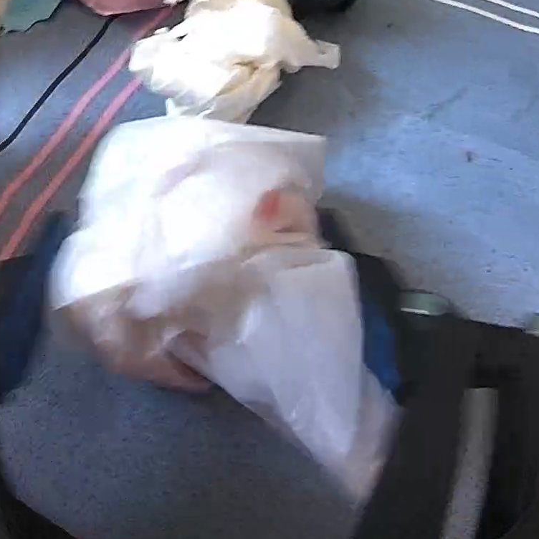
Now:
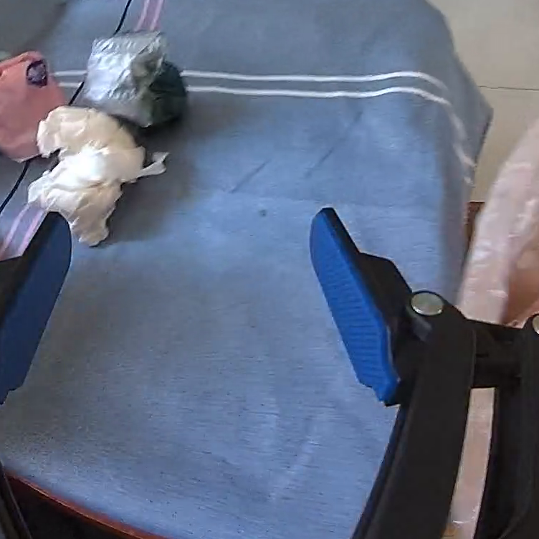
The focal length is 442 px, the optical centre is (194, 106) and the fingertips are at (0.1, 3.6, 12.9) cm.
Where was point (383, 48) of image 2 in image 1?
out of view
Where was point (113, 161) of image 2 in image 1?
[283, 31]
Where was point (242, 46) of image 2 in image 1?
out of view
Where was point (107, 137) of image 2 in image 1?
out of view
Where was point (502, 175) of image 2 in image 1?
out of view
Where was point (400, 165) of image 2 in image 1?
out of view
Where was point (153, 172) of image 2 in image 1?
[327, 64]
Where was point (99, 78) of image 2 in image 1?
out of view
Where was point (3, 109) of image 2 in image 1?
out of view
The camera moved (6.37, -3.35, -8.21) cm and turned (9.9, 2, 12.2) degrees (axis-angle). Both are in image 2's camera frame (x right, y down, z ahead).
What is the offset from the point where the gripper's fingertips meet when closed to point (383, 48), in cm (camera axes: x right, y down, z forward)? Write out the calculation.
Match in image 1: out of view, so can't triangulate
Estimated depth ~ 27.2 cm
Right of the camera ~ 12.5 cm
Down from the camera ~ -3.8 cm
From the fingertips = (right, down, depth) - fingertips = (12.5, -3.8, 27.2) - (0.1, 3.6, 12.9) = (12.4, -7.4, 14.3) cm
If I closed now, would that point be between the fingertips? no
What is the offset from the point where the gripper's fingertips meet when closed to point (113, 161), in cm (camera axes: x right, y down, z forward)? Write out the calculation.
Match in image 1: (283, 31)
Lens distortion: small
With the camera's turn undone = (283, 31) rotated by (-9.9, -2, -12.2) degrees = (256, 93)
Parallax in x = 256 - 113 = 143 px
Pixels from centre = 256 - 194 = 62 px
Depth = (focal length * move right - pixels from centre * move ahead) / parallax = (442 * 6.37 - 62 * (-8.21)) / 143 = (2815.54 - (-509.02)) / 143 = 3324.56 / 143 = 23.2 cm
Right of the camera = (x - centre x) * depth / focal length = (113 - 194) * 23.2 / 442 = -4.3 cm
Down from the camera = (y - centre y) * depth / focal length = (161 - 106) * 23.2 / 442 = 2.9 cm
From the fingertips = (right, down, depth) - fingertips = (-4.3, 2.9, 23.2) - (0.1, 3.6, 12.9) = (-4.4, -0.7, 10.3) cm
If I closed now, would that point be between the fingertips? no
